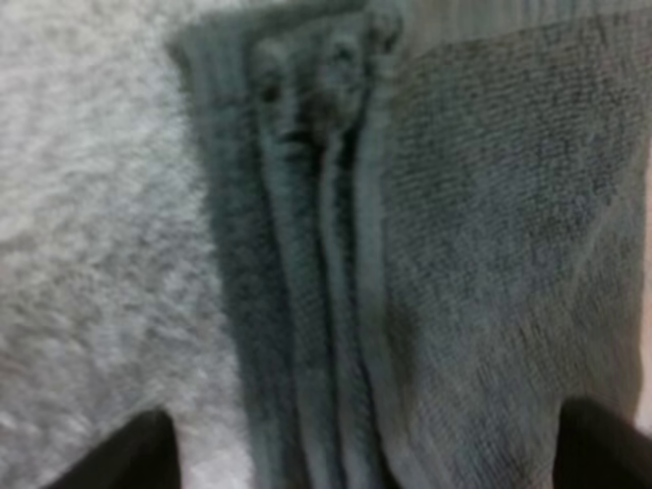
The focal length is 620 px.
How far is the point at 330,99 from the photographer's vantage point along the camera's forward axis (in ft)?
0.33

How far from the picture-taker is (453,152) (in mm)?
126

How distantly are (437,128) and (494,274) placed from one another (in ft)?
0.12

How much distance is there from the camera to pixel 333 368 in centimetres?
11.6

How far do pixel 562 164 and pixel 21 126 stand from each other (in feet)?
0.38

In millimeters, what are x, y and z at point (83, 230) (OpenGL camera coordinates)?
(-39, 4, -95)

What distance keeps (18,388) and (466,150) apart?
0.09 metres

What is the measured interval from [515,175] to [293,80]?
63 millimetres

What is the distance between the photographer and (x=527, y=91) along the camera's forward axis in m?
0.14

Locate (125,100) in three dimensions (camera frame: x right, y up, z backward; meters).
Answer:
(-0.032, 0.024, -0.095)

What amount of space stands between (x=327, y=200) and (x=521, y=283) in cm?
6.2

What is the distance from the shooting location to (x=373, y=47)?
10.4cm

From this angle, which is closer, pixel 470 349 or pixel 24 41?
pixel 24 41

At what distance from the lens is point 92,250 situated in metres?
0.10

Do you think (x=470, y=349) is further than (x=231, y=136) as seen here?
Yes

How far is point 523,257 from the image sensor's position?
0.476ft

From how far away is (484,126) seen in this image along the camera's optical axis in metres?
0.13

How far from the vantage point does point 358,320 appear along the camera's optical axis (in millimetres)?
117

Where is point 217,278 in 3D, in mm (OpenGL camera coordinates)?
(-23, -4, -116)

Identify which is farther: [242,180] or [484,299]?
[484,299]

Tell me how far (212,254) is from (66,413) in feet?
0.12
